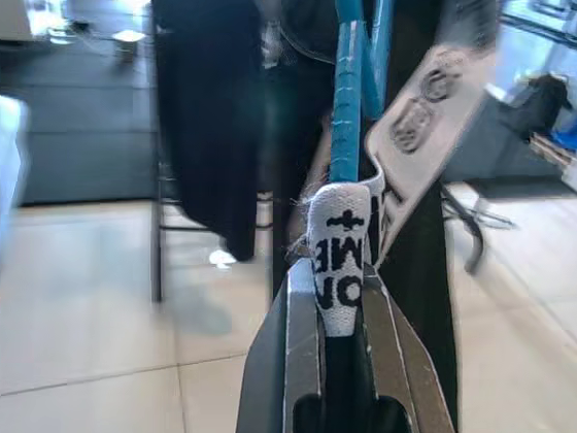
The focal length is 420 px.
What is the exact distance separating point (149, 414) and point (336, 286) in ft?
3.035

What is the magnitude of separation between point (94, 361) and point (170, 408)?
0.664ft

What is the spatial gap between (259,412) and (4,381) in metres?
1.029

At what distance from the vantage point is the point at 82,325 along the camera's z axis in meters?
0.971

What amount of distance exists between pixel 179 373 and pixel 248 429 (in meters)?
0.947

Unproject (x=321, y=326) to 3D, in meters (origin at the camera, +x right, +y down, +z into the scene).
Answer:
(0.006, 0.019, 0.074)

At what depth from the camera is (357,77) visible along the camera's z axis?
8.9 centimetres

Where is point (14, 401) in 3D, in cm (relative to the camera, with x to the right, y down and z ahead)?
(-54.4, 36.8, 84.0)

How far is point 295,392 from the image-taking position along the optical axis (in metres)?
0.063

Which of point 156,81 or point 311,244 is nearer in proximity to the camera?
point 311,244

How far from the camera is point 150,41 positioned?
0.754 meters

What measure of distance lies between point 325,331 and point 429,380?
0.062ft

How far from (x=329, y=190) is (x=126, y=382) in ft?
3.161

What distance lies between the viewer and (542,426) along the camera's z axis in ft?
3.054

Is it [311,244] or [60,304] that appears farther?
[60,304]

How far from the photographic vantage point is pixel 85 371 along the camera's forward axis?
35.39 inches

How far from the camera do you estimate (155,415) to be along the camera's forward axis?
859mm

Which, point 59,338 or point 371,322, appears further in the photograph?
point 59,338

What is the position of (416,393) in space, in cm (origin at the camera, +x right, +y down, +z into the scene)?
(2.0, 2.7, 6.4)

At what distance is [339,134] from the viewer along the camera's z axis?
3.43 inches

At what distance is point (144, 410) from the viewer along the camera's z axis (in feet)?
2.830
